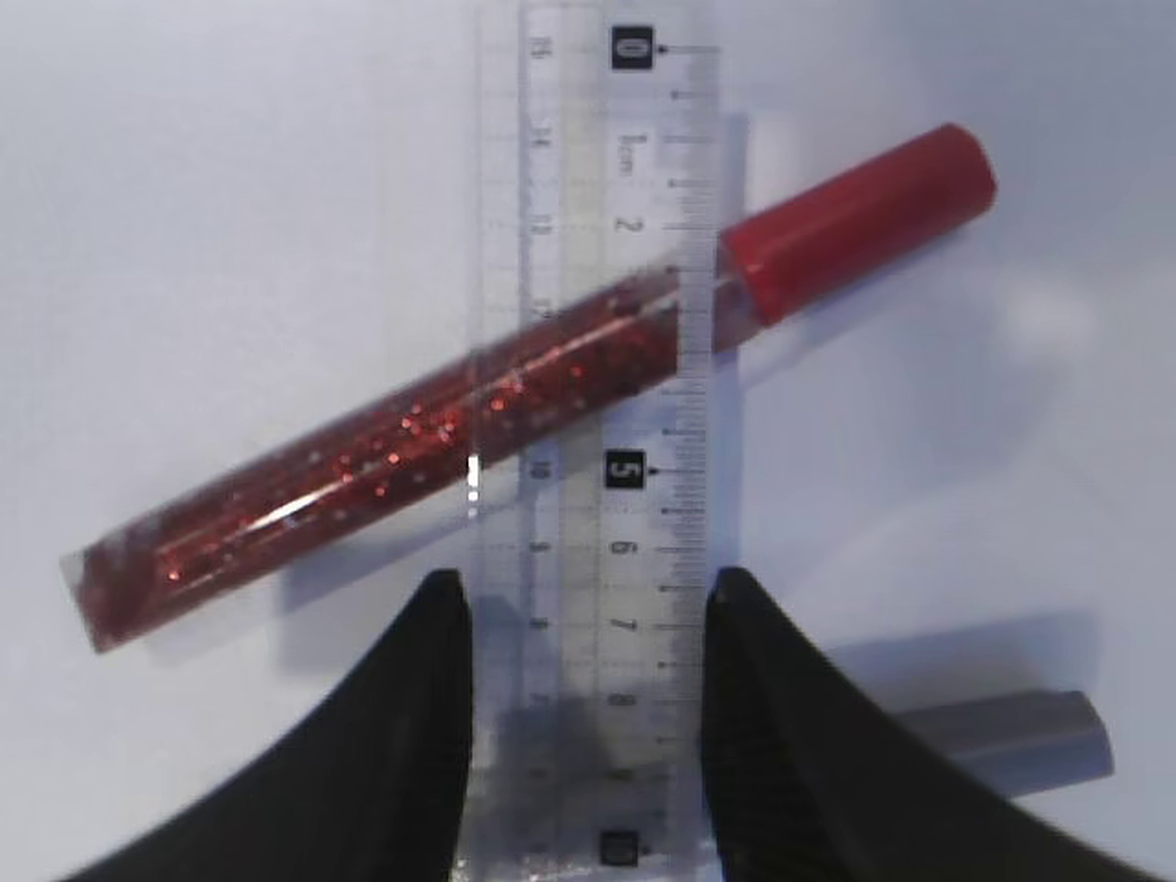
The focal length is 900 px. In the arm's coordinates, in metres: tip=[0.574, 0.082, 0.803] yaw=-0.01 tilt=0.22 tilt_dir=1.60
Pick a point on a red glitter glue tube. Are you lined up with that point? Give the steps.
Red glitter glue tube: pixel (370, 462)
Spot straight below the gripper: (582, 587)
Gap right in the picture ≈ -0.028 m
Gap up in the picture ≈ 0.018 m
Picture right, in the arm's axes = (cos(yaw), sin(yaw)) = (cos(-0.01), sin(-0.01)) = (1.000, -0.010)
Picture up, in the arm's axes = (-sin(yaw), cos(yaw)) = (0.010, 1.000)
Move = gap right * picture right + gap up * picture up = -0.028 * (1.000, -0.010) + 0.018 * (0.010, 1.000) = (-0.028, 0.018) m
Goal = tip + move = (0.574, 0.082) + (-0.028, 0.018) = (0.546, 0.100) m
Distance to move = sqrt((-0.028)^2 + 0.018^2) = 0.033 m
Lined up (within 0.02 m)? 0.033 >= 0.02, so no
